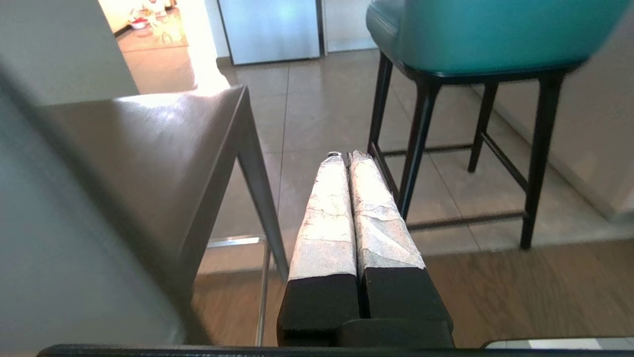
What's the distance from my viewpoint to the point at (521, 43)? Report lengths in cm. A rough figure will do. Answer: About 55 cm.
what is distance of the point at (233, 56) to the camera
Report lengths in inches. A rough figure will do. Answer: About 91 in.
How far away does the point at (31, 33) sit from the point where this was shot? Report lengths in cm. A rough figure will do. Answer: About 79 cm.
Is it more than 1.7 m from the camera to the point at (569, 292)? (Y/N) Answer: N.
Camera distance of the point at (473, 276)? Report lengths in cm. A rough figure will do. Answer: About 90 cm.
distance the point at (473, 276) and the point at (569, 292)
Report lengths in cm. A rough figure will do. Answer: About 24 cm.
